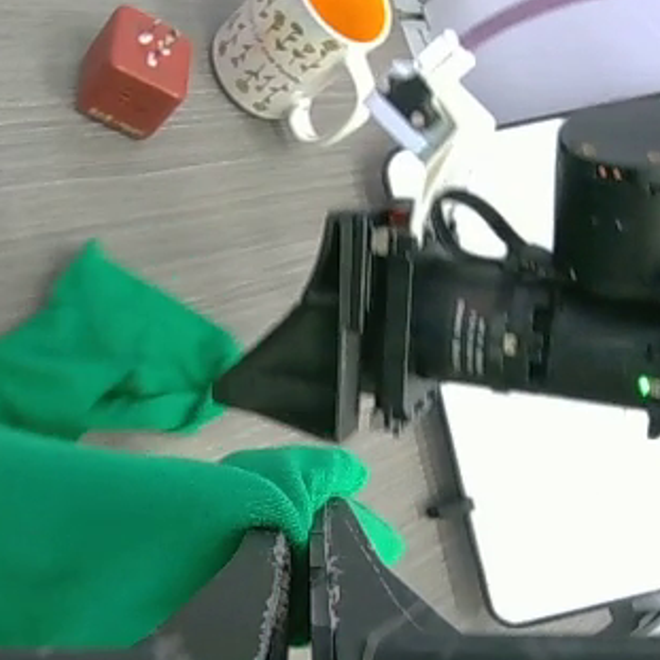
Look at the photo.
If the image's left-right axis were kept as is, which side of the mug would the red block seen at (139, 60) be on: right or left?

Left

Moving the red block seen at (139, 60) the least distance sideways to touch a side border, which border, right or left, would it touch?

Left

